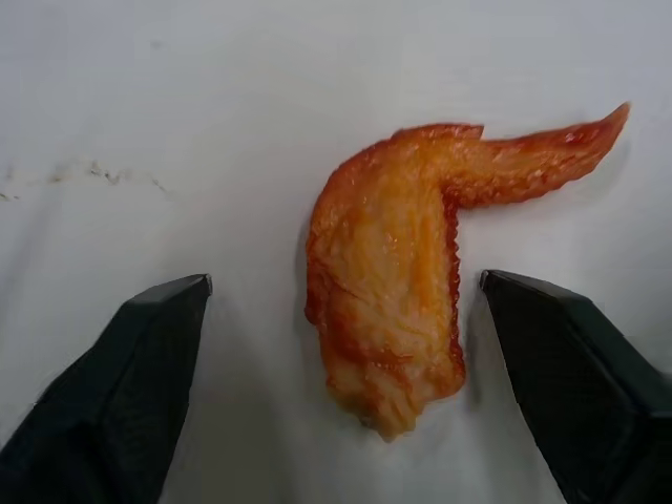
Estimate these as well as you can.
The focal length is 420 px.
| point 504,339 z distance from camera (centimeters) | 8.8 |
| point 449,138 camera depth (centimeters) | 9.9 |
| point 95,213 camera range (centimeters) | 11.9 |
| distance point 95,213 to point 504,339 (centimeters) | 11.4 |
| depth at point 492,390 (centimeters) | 9.5 |
